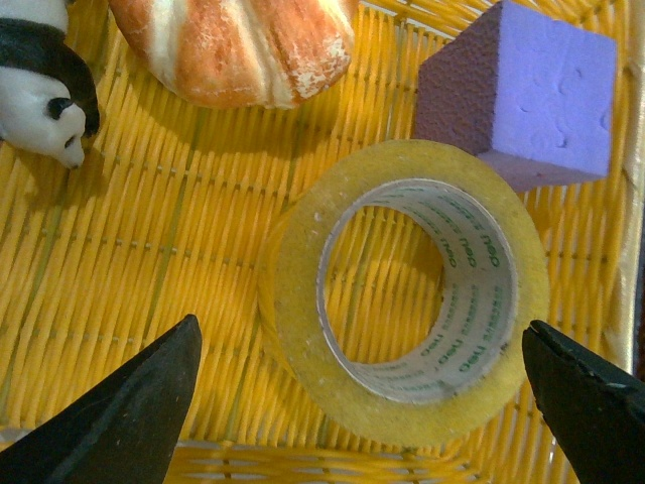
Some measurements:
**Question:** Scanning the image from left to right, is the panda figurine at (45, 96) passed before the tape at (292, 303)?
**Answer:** yes

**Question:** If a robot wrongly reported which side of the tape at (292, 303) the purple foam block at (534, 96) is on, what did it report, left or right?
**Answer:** left

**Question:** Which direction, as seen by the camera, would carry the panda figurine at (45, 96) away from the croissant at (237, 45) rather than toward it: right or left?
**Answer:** left

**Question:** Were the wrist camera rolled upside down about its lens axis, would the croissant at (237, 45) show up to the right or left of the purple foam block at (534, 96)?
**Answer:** right

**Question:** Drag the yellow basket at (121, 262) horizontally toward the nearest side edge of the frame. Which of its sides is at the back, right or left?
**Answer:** right

